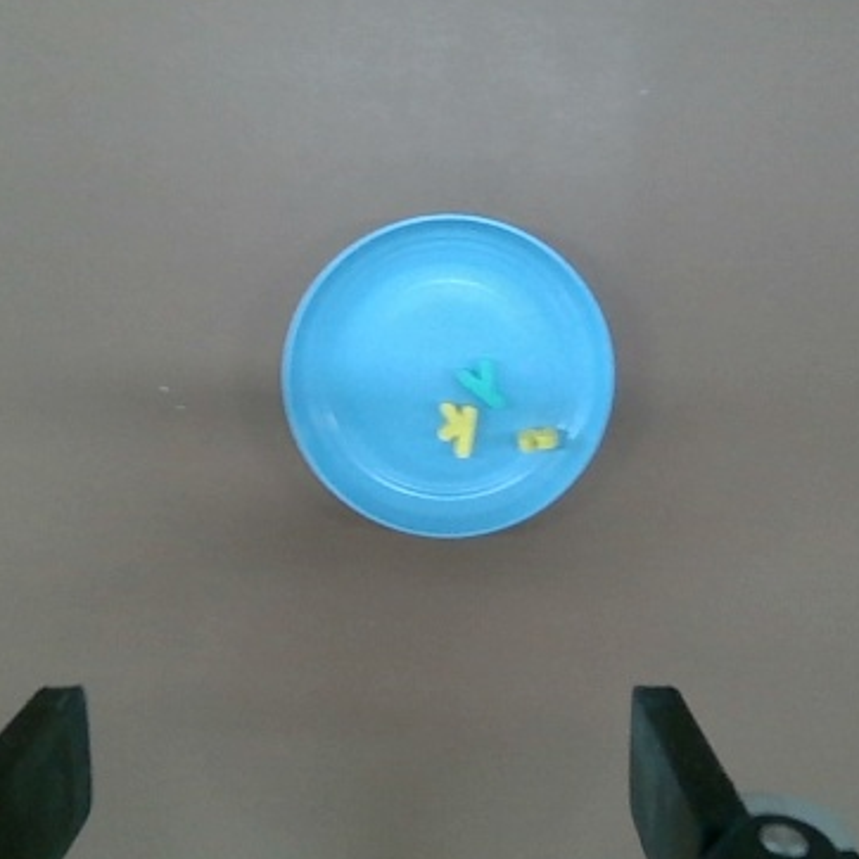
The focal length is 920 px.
Work out how much the end effector should move sideways and vertically to point at the blue plate near [447, 361].
a. 1.0 in left, then 1.0 in down
b. 1.0 in right, then 1.0 in up
c. 1.0 in left, then 1.0 in up
d. 1.0 in right, then 1.0 in down
b. 1.0 in right, then 1.0 in up
In gripper-forward terms, how far away is the blue plate near [447, 361] from the tips?
a. 6.3 in
b. 16.2 in
c. 26.0 in
d. 10.1 in
b. 16.2 in
